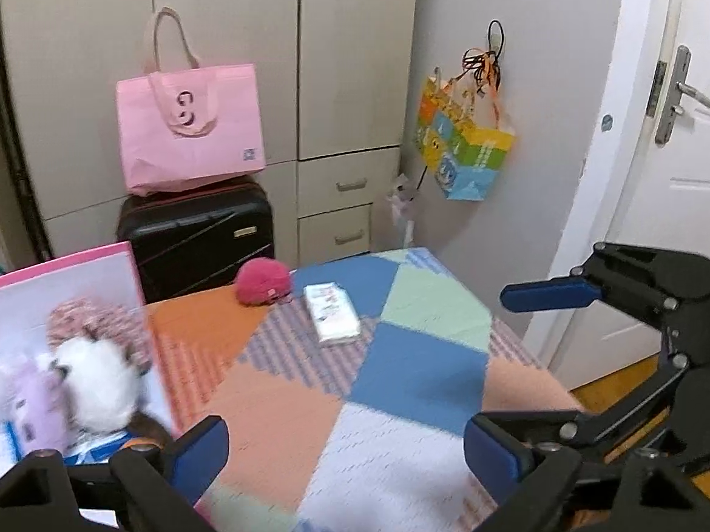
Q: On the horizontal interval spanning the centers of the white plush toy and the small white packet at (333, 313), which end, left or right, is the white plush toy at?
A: Left
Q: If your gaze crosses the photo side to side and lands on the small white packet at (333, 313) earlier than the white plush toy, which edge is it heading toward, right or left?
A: Left
